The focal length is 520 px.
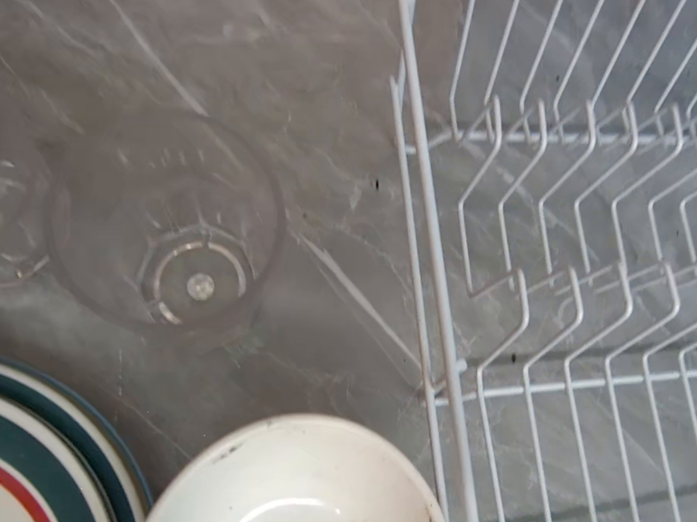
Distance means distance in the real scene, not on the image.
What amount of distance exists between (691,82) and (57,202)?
43.9cm

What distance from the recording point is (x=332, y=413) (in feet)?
0.903

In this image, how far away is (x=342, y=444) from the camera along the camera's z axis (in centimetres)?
21.0

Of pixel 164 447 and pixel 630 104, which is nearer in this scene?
pixel 164 447

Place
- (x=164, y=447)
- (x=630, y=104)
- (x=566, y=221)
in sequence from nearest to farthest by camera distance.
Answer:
(x=164, y=447) → (x=566, y=221) → (x=630, y=104)

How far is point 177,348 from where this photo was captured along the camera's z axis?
0.277 meters

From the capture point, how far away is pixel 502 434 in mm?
283

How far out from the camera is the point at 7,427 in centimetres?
22.3

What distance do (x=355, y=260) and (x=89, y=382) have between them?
14.7 cm

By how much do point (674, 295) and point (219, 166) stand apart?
29.2cm

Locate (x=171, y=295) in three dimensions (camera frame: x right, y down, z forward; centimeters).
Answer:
(-9.1, 1.8, 28.4)

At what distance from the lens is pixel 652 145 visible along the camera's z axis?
1.188ft

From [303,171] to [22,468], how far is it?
193 mm

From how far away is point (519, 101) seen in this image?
1.178 ft

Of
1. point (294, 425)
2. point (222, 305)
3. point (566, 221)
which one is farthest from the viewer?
point (566, 221)

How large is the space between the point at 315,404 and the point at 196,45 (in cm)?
21.3

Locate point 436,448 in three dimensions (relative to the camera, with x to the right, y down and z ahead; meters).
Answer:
(0.049, 0.097, 0.274)

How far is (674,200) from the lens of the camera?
352 millimetres

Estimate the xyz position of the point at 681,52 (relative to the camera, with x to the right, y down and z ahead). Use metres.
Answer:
(0.263, -0.153, 0.399)

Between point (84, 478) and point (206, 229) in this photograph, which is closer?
point (84, 478)

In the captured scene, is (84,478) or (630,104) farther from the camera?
(630,104)

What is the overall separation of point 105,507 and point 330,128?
0.223m

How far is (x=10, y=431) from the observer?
0.222 meters
